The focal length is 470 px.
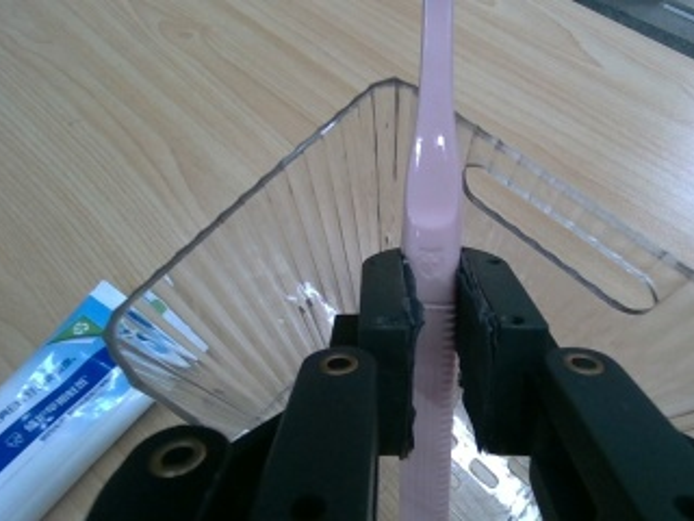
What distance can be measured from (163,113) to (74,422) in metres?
0.17

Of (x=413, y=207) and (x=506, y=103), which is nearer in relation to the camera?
(x=413, y=207)

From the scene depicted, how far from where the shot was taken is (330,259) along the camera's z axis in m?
0.15

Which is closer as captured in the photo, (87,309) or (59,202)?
(87,309)

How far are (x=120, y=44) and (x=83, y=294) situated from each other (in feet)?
0.58

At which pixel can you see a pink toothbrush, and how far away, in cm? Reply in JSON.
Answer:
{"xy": [434, 207], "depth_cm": 9.2}

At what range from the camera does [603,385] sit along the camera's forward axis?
6.2 cm

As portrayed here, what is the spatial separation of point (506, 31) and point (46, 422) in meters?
0.32

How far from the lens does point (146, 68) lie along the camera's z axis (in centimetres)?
30.1

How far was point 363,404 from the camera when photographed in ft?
0.20

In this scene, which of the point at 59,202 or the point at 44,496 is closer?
the point at 44,496

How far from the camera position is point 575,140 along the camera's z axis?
0.25 metres

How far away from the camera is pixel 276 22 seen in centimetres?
31.5

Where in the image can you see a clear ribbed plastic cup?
(259, 270)

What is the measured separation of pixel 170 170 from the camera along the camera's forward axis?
260 mm

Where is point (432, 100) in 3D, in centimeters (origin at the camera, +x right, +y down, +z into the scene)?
(1.7, -3.1, 9.0)

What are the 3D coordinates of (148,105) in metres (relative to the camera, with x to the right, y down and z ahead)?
(-0.115, -0.090, 0.285)

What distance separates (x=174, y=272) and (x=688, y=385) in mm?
121

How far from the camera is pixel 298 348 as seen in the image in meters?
0.18
